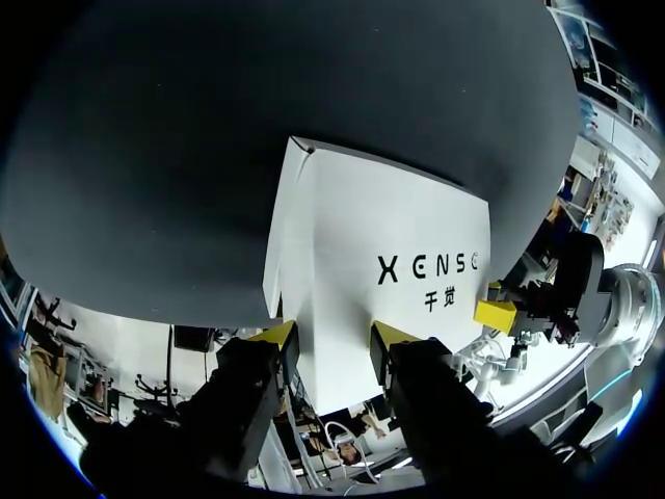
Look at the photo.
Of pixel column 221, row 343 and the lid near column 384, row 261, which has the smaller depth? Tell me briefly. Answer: The lid near column 384, row 261 is in front.
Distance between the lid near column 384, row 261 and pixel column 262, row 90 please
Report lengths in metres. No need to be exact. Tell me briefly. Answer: Roughly 0.13 m in a straight line.
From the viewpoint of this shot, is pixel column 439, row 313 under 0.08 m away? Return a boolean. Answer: False
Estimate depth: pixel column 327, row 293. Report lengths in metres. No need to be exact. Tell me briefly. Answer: Looks like 0.11 m.
